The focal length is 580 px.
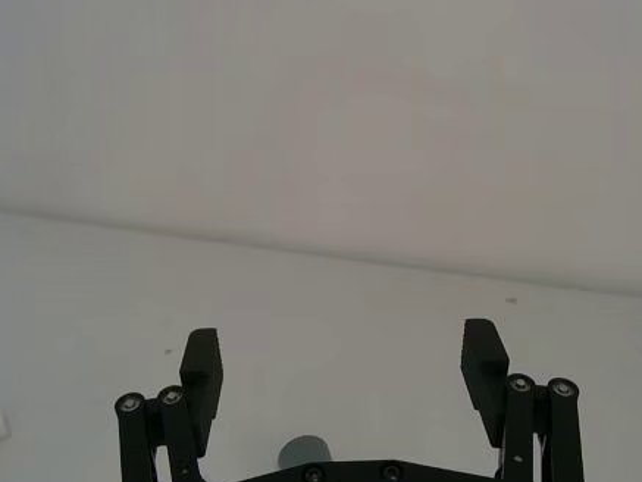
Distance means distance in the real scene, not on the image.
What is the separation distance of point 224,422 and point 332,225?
10.10 inches

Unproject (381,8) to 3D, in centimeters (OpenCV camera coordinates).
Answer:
(4.9, -18.9, 46.0)

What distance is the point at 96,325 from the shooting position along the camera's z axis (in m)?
0.429

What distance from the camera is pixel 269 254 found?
524 millimetres

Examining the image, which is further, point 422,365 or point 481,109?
point 481,109

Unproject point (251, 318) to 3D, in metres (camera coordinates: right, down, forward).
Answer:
(-0.053, 0.059, 0.444)

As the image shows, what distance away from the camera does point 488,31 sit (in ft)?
1.490

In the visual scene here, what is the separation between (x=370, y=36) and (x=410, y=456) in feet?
1.063

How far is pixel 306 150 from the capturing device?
0.540 metres

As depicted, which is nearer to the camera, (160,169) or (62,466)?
(62,466)

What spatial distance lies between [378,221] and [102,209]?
0.293 m

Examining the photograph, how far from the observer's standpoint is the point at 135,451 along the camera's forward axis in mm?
129

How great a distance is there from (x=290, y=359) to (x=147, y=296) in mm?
135

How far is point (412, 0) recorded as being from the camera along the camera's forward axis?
453 millimetres

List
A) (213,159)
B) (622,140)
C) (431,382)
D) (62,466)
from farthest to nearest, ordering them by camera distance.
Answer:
1. (213,159)
2. (622,140)
3. (431,382)
4. (62,466)

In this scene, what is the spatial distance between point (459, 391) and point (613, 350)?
5.26 inches

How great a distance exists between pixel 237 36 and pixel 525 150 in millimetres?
269

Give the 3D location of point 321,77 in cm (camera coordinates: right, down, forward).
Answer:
(0.0, -14.3, 50.0)

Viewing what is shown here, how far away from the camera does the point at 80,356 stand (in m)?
0.400

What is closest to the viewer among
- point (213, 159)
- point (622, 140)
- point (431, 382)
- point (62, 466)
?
point (62, 466)

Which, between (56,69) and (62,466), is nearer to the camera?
(62,466)

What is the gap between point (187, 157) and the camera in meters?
0.569

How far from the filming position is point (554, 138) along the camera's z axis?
0.489m
